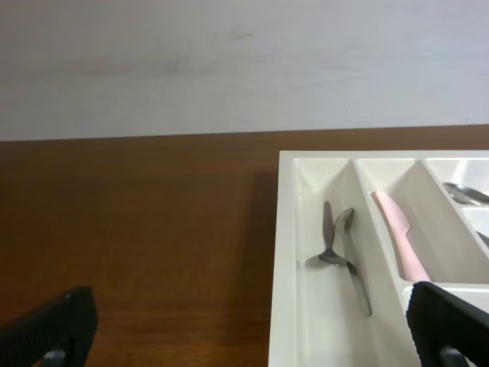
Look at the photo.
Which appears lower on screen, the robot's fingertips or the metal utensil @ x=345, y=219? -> the robot's fingertips
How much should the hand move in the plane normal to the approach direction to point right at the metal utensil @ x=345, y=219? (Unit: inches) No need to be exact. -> 4 in to the right, 5 in down
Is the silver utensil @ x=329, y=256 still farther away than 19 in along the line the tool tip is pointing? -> no
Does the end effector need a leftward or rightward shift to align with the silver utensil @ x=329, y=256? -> right
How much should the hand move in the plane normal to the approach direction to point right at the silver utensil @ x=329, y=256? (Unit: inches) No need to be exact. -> 3 in to the right, 6 in down
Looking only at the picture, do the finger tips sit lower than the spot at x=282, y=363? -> no
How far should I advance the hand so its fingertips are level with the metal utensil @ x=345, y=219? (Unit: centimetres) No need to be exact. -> about 25 cm
